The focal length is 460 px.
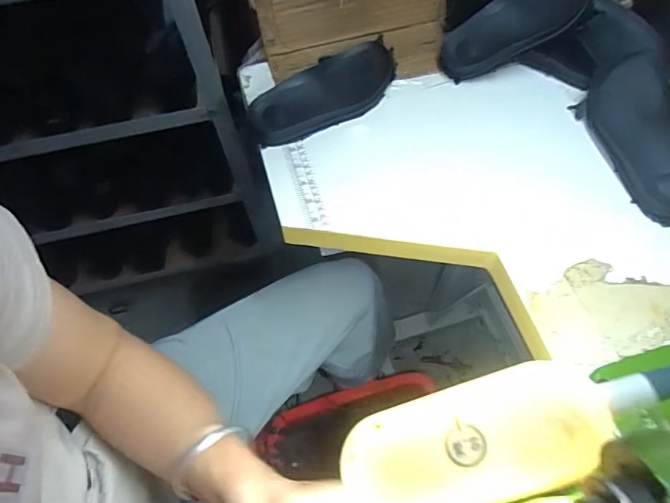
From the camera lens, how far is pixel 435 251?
0.488 meters

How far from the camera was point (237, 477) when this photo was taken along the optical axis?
287 mm

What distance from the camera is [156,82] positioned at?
73.6cm

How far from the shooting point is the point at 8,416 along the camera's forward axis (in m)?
0.246

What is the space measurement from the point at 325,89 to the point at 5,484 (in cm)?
47.7

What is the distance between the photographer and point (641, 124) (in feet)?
1.710

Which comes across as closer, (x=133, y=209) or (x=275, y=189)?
(x=275, y=189)

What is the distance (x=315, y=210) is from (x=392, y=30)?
31.8 centimetres

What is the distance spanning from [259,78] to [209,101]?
0.176 m

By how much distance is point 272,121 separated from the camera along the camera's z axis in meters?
0.551

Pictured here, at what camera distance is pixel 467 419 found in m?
0.133

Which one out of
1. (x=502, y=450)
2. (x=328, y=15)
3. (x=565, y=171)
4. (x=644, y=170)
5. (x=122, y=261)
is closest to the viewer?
(x=502, y=450)

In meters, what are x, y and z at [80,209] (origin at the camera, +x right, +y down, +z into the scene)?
(-0.531, -0.087, 0.968)

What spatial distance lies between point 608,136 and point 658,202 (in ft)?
0.320

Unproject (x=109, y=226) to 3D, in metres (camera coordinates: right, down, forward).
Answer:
(-0.488, -0.054, 1.005)

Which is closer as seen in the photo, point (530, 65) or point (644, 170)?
point (644, 170)

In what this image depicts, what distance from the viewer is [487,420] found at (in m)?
0.131

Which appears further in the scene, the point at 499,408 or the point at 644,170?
the point at 644,170

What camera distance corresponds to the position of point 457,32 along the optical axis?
1.972 ft

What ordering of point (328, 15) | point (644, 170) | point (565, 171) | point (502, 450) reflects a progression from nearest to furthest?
point (502, 450), point (644, 170), point (565, 171), point (328, 15)

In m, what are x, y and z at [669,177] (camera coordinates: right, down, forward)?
(0.356, -0.078, 0.490)

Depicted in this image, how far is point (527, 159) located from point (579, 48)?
142 mm

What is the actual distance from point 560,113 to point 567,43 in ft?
0.276
